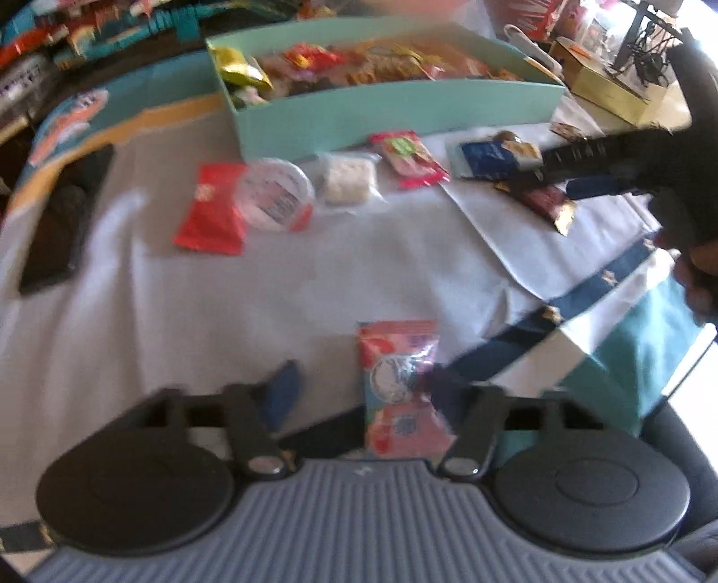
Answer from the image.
how far is pixel (267,196) from pixel (420,125) in real life
Roughly is fine. roughly 16 centimetres
how far pixel (405,267) from pixel (286,324)
Roughly is fine. Roughly 8 centimetres.
Estimate depth: pixel (514,420). Roughly is fine. Roughly 8 centimetres from the viewpoint.
How much distance separates the camera from pixel (515,123)? Roughly is fine. Roughly 33 centimetres from the viewpoint.
Pixel (420,125): more than 20 centimetres from the lens or not? Yes
Does the camera see pixel (286,324) at a greater distance than pixel (386,257)? No
